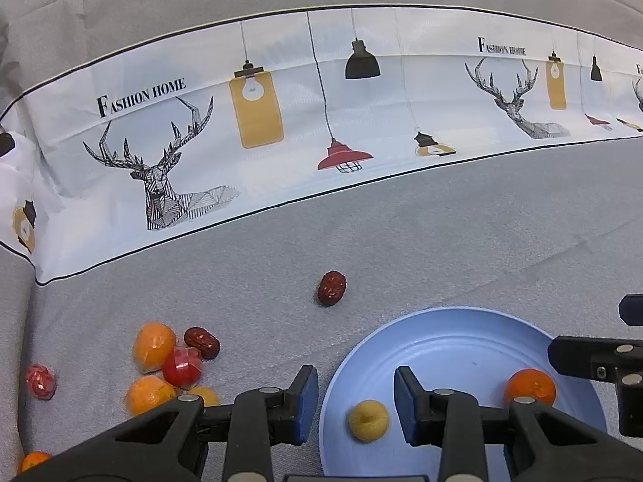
> If a robot told to pick up whichever of the dark-red wrinkled date at (203, 342) or the lone dark-red date at (332, 289) is on the right grabbed the wrong one, which did it grab?
the dark-red wrinkled date
> Pushing the lone dark-red date at (332, 289) in a straight line until it touches the dark-red wrinkled date at (203, 342): which way does the lone dark-red date at (332, 289) travel in the camera's view, left or right?
left
